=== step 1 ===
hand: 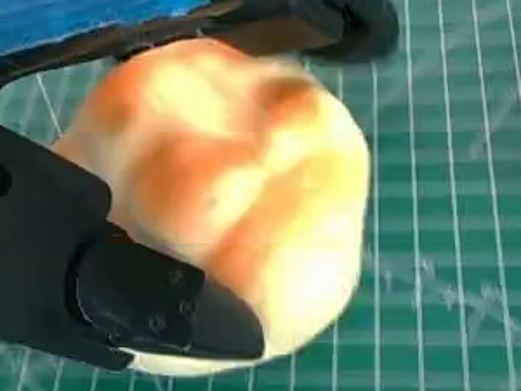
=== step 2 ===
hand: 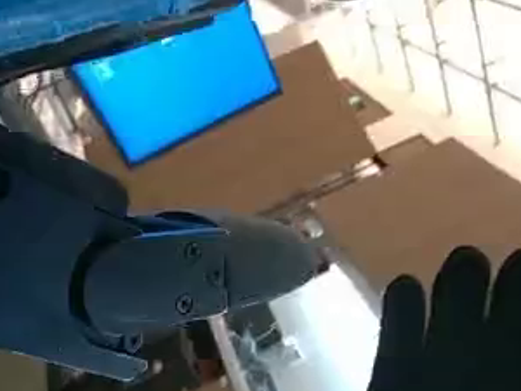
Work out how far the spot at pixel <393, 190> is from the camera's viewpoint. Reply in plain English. Depth: 376.7 centimetres.
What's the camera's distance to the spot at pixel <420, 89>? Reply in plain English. 522.8 centimetres from the camera.
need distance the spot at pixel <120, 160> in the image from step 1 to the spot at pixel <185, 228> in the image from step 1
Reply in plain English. My estimate is 2.0 centimetres.
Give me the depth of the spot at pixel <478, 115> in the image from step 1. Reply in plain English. Estimated at 17.6 centimetres.
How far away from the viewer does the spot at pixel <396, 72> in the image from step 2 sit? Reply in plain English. About 534.7 centimetres from the camera.
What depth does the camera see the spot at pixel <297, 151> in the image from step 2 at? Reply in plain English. Its depth is about 350.8 centimetres.
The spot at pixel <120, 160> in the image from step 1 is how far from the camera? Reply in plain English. About 13.5 centimetres from the camera.
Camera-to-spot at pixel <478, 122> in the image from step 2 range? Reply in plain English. The spot at pixel <478, 122> in the image from step 2 sits about 467.5 centimetres away.
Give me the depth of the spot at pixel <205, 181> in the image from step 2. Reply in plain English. The camera is 346.8 centimetres from the spot at pixel <205, 181> in the image from step 2.
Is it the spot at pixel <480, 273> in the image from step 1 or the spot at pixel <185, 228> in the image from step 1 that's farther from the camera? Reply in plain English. I think the spot at pixel <480, 273> in the image from step 1.
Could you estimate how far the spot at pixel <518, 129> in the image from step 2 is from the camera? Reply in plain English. 438.3 centimetres.
